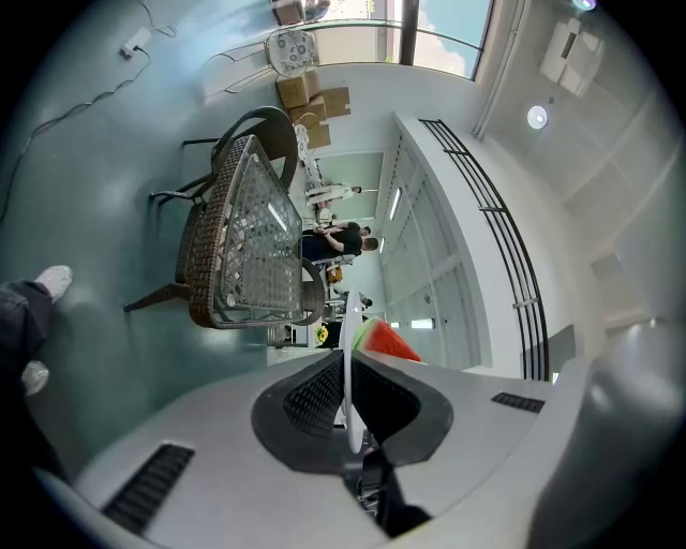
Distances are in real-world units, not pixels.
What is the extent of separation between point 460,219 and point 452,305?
4.415 ft

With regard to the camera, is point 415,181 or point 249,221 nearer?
point 249,221

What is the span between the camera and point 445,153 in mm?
2094

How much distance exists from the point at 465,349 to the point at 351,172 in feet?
16.255

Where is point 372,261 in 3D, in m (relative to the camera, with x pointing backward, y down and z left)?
(-5.170, -0.383, -0.927)

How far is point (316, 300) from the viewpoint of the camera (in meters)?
1.255

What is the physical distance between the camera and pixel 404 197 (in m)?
3.558

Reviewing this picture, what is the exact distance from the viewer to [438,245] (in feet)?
8.324

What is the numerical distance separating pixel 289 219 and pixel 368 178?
4.680m

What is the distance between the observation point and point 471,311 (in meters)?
1.829

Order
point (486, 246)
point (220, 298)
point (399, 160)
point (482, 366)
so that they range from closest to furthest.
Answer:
point (220, 298), point (482, 366), point (486, 246), point (399, 160)

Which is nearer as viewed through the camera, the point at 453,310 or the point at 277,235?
the point at 277,235

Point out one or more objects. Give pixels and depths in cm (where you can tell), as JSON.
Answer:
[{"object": "plate", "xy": [347, 377]}, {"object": "table", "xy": [241, 248], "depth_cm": 38.6}, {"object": "watermelon", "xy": [387, 344]}]

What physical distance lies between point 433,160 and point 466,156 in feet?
3.371

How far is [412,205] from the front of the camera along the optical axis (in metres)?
3.298

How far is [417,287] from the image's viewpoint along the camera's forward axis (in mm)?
3552

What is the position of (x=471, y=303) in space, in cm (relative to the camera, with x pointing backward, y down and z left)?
(-183.7, 42.1, -171.9)

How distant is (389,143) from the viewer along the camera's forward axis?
3.359m
